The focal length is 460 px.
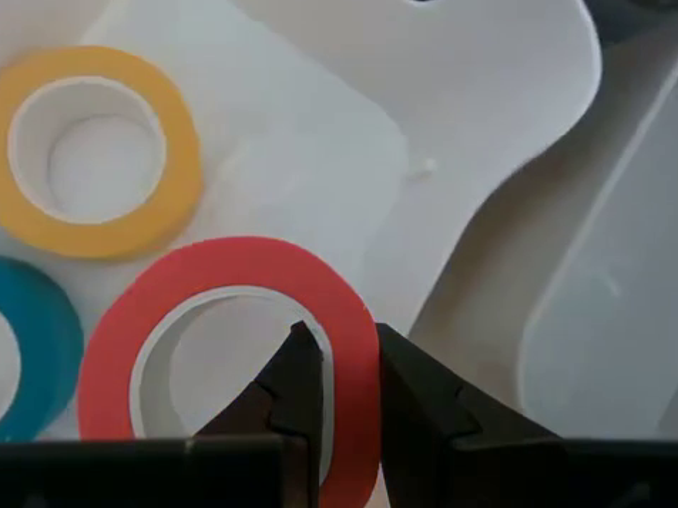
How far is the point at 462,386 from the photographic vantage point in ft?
0.246

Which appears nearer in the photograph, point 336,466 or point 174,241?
point 336,466

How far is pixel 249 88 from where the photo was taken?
6.35 inches

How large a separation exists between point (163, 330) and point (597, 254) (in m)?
0.184

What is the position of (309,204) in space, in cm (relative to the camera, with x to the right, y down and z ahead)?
(-1.1, -1.8, 16.6)

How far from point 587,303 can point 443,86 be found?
11.2 centimetres

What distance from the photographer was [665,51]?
0.121 m

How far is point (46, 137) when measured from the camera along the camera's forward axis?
13.2 cm

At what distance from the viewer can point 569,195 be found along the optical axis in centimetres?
12.8

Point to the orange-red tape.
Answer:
[231, 353]

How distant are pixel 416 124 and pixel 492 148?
0.035 metres

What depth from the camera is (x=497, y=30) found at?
0.126 m

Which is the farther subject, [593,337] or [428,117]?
[593,337]

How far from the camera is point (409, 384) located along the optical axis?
0.247 ft

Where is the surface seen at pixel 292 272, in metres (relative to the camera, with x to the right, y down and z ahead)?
(-0.009, 0.004, 0.090)

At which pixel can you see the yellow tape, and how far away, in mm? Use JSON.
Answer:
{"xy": [84, 148], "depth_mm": 141}

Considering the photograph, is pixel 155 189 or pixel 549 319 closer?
pixel 155 189

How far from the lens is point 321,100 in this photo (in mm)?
168

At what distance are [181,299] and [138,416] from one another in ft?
0.077
